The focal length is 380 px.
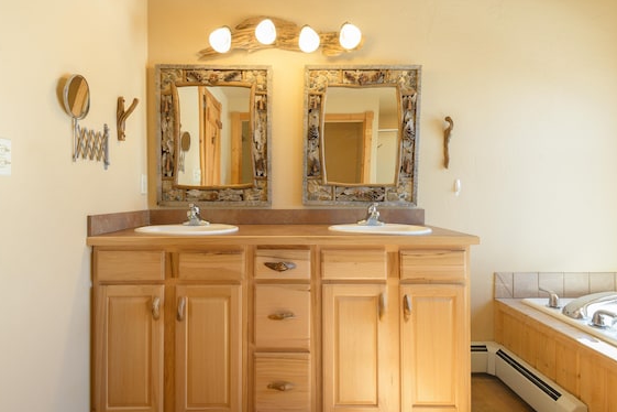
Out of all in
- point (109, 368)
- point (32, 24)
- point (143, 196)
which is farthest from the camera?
point (143, 196)

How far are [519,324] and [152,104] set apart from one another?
2.36m

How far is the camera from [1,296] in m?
1.07

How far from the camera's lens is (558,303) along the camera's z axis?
2098 millimetres

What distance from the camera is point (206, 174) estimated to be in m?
2.15

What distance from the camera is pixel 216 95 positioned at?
2155mm

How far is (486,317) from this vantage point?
7.55ft

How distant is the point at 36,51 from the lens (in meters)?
1.20

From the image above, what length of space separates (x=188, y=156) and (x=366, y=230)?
1096 millimetres

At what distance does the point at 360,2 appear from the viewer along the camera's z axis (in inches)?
85.9

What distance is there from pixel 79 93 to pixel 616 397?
7.66 feet

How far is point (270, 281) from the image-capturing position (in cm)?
159

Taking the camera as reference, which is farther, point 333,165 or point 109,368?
point 333,165

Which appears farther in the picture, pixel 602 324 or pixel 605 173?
pixel 605 173

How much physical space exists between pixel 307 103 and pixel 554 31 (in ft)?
4.87

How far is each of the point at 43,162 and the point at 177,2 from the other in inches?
53.4

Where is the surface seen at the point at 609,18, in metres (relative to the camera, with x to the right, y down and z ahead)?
(1.73, -1.08, 2.25)

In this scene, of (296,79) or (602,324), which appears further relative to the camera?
(296,79)

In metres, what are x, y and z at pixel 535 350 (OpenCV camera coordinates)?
(1.14, 0.73, 1.99)

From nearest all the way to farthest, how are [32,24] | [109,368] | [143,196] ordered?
1. [32,24]
2. [109,368]
3. [143,196]

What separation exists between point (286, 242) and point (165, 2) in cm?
160

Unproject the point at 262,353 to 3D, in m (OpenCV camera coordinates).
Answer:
(-0.19, 0.61, 1.59)

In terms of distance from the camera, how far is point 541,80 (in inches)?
88.0
